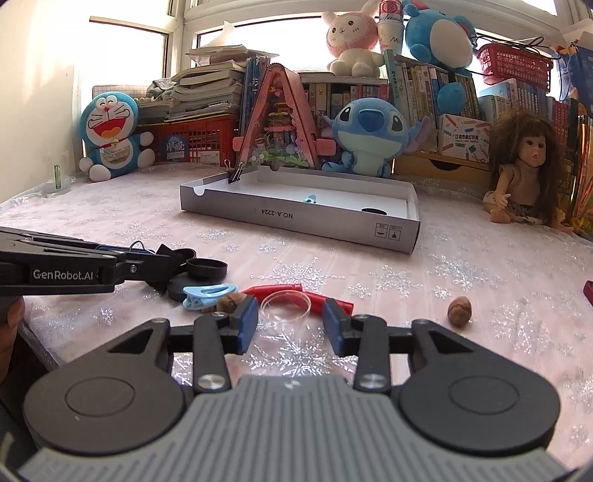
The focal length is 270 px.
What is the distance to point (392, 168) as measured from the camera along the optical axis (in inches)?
21.57

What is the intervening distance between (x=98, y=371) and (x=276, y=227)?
0.27 meters

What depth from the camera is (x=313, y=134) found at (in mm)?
553

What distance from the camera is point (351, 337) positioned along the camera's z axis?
0.09m

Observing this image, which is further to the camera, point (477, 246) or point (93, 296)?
point (477, 246)

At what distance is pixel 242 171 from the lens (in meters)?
0.48

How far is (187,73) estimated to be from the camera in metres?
0.59

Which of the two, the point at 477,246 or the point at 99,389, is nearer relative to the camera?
the point at 99,389

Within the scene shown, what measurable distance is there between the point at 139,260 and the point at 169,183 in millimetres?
408

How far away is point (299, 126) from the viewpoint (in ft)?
1.63

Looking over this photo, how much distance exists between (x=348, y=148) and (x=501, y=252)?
332 mm

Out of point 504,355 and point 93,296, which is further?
point 93,296

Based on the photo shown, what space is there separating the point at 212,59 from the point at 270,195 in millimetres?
480

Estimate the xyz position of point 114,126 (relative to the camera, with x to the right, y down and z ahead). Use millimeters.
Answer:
(-462, -281, 565)

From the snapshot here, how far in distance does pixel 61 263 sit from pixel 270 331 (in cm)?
12.4

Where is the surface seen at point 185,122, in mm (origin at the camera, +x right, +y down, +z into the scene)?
(-283, -299, 646)

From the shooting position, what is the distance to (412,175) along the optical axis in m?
0.55

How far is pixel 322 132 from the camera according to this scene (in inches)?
22.34

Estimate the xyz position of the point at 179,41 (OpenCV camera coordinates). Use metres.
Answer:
(-0.430, -0.734, 0.789)

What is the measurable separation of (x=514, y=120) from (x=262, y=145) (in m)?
0.52

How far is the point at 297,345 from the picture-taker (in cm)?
15.2

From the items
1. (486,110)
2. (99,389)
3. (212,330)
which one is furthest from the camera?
(486,110)

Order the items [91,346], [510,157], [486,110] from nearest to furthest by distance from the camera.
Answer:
[91,346]
[510,157]
[486,110]
